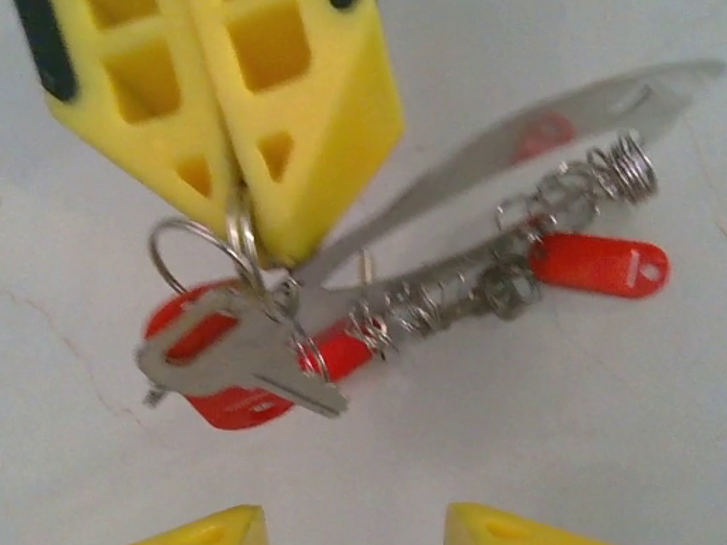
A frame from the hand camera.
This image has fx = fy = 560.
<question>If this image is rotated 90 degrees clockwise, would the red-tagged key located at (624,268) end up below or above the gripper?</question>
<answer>below</answer>
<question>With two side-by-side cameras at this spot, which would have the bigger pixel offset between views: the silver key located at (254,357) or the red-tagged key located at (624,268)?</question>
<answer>the silver key</answer>
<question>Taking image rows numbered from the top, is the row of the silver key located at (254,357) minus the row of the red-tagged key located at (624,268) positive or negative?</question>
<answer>positive</answer>
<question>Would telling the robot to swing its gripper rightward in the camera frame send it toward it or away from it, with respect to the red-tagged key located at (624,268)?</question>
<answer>toward it</answer>
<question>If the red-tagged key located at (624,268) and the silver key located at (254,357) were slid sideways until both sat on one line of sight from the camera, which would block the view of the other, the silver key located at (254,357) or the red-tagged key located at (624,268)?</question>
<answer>the silver key</answer>
